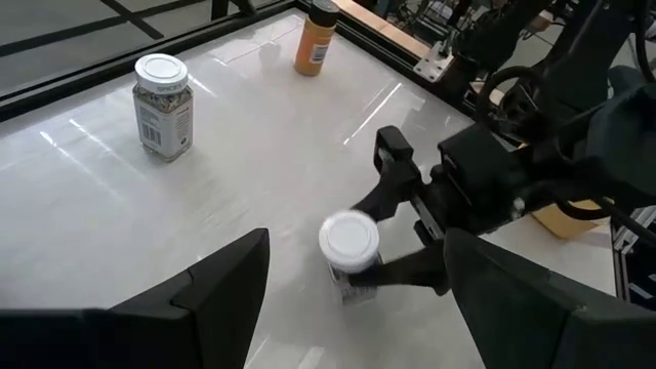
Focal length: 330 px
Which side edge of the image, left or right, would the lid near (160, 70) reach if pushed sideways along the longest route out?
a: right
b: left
a
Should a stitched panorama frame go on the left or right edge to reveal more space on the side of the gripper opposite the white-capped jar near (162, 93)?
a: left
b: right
b
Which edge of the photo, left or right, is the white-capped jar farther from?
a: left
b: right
b
